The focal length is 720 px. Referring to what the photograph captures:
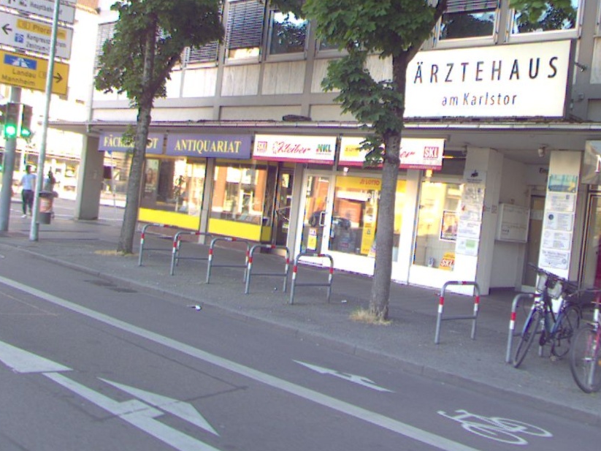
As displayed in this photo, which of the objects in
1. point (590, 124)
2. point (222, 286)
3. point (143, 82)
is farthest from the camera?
point (143, 82)

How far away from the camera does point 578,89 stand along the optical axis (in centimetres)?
1310

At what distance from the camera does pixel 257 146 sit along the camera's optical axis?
16.9 m

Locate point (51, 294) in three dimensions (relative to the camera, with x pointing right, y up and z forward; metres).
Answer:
(-3.48, -0.93, 10.31)

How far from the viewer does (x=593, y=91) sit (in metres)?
12.9

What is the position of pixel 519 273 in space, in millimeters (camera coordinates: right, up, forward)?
(5009, -1048, 16227)

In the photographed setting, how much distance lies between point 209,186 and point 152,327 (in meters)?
12.1

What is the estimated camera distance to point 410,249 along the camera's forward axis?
15.6 m

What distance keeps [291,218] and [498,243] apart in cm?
820

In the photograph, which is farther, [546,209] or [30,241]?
[30,241]

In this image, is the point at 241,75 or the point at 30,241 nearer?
the point at 30,241

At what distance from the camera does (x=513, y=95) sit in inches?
476

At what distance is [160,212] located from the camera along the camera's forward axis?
22.4 meters

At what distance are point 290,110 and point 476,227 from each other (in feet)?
20.9

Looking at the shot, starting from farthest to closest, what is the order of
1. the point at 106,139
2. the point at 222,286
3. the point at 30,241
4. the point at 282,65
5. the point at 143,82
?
the point at 106,139 → the point at 282,65 → the point at 30,241 → the point at 143,82 → the point at 222,286

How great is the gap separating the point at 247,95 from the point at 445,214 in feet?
23.8

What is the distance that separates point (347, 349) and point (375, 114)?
11.3ft

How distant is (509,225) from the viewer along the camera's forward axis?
598 inches

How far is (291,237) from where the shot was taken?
1819 centimetres

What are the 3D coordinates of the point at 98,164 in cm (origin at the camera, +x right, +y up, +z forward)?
(-711, 208, 2600)

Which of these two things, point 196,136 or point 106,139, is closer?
point 196,136

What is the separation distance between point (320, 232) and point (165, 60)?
5702mm

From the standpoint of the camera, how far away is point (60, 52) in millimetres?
19309
